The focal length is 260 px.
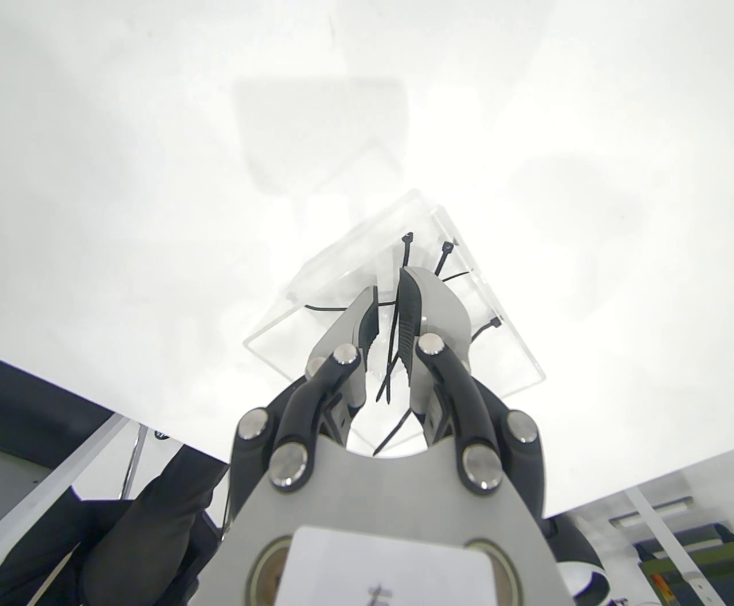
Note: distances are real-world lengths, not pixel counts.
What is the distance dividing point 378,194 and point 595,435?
246 millimetres

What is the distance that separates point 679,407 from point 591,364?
90mm

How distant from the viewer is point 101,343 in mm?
156

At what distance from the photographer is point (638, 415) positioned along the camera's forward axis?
190 mm

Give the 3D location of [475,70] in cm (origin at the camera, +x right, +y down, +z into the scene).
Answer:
(3.3, -8.0, 9.6)

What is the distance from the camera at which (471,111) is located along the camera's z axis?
0.102 m

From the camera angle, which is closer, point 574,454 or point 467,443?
point 467,443

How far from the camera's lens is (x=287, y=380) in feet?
0.562

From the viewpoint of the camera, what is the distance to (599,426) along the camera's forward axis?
196 mm

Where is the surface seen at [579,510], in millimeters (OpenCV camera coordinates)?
(1198, 1430, 1610)

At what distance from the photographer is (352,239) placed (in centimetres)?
12.7

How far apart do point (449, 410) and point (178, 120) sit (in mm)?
147

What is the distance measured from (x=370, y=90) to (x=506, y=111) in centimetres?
5.5

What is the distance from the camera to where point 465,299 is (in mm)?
143

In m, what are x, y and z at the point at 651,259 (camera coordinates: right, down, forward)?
(0.135, -0.012, 0.132)

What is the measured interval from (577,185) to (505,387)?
5.13 inches

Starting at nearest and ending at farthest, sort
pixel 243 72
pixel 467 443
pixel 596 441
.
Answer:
pixel 467 443 → pixel 243 72 → pixel 596 441

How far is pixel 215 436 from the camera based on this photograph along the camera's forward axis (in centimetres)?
20.0

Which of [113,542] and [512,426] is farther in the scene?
[113,542]

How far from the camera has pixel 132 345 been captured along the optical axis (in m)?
0.157

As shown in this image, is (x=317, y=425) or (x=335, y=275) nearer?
(x=317, y=425)

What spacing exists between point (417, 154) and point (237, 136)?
0.247 feet

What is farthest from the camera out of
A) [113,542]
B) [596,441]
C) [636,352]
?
[113,542]
